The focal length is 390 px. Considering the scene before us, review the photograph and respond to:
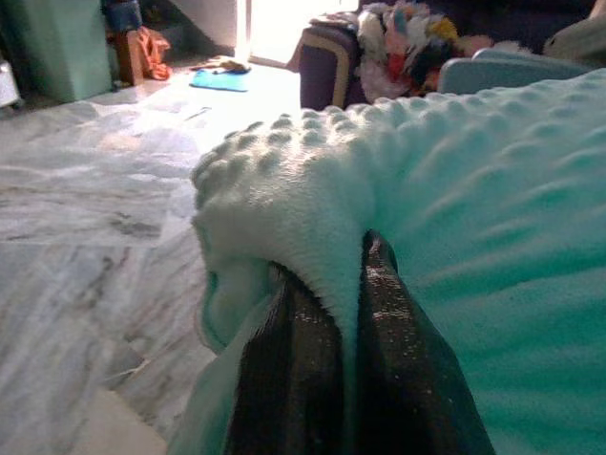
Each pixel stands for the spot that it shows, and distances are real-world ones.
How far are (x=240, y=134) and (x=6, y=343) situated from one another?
113.8cm

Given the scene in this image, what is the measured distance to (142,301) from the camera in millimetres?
1104

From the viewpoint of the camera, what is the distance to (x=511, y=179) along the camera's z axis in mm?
121

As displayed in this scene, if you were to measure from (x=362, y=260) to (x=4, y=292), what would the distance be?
1319 mm

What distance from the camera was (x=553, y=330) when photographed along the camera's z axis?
88 millimetres

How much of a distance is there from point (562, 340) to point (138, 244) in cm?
133.7

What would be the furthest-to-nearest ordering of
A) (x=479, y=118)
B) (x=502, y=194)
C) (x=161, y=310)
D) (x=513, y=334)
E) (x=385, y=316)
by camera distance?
(x=161, y=310)
(x=479, y=118)
(x=502, y=194)
(x=513, y=334)
(x=385, y=316)

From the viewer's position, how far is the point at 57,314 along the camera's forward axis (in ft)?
3.422

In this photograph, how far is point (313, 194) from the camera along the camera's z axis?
0.085m

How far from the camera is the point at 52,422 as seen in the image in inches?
33.28

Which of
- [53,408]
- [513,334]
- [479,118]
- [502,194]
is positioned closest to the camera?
[513,334]

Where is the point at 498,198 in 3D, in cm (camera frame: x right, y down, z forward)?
(5.9, -0.9, 11.6)

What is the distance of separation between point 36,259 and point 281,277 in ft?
4.514

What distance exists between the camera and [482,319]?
9.2cm

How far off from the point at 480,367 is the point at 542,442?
0.058 feet

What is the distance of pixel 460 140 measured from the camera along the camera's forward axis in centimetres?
13.7

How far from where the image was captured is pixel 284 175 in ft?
0.313

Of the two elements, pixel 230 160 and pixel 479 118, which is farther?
pixel 479 118

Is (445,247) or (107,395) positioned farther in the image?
(107,395)

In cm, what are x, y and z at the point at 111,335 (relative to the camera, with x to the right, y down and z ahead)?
(-50.2, 28.2, 101.4)

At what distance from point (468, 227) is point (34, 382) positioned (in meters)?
1.101

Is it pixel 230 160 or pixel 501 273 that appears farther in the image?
pixel 230 160

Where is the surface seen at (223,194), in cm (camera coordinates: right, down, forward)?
(-2.2, -0.9, 10.8)
